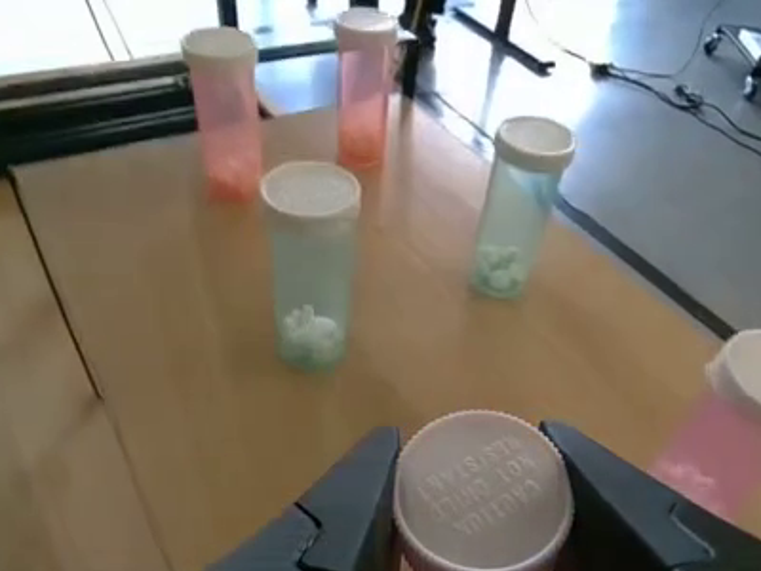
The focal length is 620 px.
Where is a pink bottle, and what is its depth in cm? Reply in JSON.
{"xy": [219, 48], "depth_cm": 21.9}
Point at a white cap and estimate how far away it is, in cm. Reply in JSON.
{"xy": [482, 478], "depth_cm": 8.8}
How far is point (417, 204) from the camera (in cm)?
27.5
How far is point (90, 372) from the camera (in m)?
0.191
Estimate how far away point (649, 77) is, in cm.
294.2
